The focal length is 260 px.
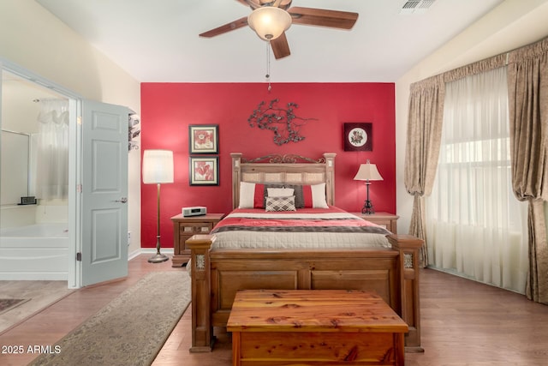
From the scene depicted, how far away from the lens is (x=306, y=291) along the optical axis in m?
1.74

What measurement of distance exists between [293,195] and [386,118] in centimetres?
220

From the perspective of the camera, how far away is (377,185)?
4.29 metres

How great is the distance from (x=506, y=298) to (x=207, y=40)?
13.6 feet

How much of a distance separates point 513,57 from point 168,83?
4.47 meters

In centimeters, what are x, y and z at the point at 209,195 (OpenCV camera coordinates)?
(-106, 21, 422)

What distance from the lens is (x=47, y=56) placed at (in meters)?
2.51

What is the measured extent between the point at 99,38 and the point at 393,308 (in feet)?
13.0

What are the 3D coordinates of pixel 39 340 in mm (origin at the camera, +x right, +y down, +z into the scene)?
(-1710, 1150, 1886)

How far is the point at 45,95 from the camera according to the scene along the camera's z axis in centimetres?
409

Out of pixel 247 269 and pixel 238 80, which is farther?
pixel 238 80

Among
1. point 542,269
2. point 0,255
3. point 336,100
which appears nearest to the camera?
point 542,269

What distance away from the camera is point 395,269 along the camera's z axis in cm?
183

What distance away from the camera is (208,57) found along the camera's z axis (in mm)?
3377

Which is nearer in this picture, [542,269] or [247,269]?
[247,269]

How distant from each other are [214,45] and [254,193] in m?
1.90

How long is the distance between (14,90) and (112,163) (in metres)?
2.52

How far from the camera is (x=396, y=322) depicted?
1384 millimetres

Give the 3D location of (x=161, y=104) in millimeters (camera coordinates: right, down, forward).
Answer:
(-1839, -1286, 4219)

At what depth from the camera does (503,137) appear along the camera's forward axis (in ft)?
9.14

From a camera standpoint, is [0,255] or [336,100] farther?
[336,100]

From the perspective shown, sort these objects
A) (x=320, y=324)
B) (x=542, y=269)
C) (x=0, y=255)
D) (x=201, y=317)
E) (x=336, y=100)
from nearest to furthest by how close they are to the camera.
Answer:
1. (x=320, y=324)
2. (x=201, y=317)
3. (x=542, y=269)
4. (x=0, y=255)
5. (x=336, y=100)

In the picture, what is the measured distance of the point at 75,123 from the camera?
289 centimetres
